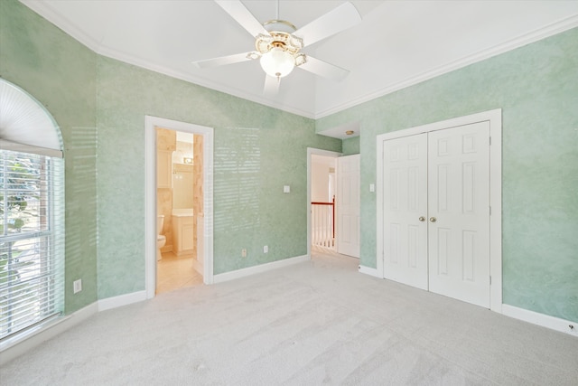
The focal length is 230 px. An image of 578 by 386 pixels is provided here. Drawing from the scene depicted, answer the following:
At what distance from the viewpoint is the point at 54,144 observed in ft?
6.78

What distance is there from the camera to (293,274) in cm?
359

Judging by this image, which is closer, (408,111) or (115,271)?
(115,271)

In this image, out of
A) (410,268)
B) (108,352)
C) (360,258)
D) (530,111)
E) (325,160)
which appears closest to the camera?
(108,352)

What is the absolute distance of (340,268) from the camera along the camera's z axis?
3895 millimetres

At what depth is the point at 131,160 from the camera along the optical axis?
2.62m

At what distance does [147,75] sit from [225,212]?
1.95m

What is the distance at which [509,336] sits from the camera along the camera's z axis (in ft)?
6.59

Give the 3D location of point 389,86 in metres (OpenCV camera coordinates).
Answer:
(1.46, -1.54, 3.30)

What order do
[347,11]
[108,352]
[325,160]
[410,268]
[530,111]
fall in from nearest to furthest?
[347,11] → [108,352] → [530,111] → [410,268] → [325,160]

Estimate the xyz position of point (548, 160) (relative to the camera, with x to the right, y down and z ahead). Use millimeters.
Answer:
(2443, -306, 2146)

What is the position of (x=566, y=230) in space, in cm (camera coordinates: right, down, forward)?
(252, 34, 207)

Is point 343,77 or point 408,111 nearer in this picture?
point 343,77

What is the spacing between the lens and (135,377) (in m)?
1.55

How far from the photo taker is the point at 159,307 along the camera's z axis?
253 cm

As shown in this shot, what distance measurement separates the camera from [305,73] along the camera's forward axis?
393 centimetres

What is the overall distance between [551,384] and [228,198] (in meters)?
3.43

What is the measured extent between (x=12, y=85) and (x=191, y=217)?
3216mm

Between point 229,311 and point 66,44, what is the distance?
120 inches

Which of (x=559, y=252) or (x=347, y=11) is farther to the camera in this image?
(x=559, y=252)

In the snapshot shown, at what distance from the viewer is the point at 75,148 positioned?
222 cm

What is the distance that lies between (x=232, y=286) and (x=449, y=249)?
283cm

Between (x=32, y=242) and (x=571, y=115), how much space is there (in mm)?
4802
